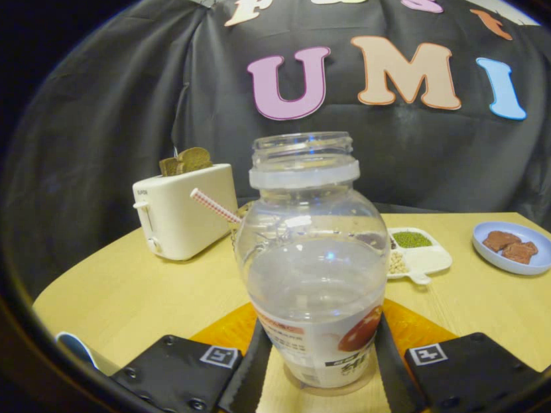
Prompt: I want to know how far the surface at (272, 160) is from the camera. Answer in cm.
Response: roughly 7.8 cm

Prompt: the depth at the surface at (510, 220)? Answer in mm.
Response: roughly 281 mm

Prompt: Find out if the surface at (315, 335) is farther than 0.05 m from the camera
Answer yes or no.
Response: yes

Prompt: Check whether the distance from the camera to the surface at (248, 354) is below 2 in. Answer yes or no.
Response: no

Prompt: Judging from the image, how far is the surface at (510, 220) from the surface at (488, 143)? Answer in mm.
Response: roughly 281 mm

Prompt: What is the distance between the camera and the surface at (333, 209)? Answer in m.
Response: roughly 0.076 m

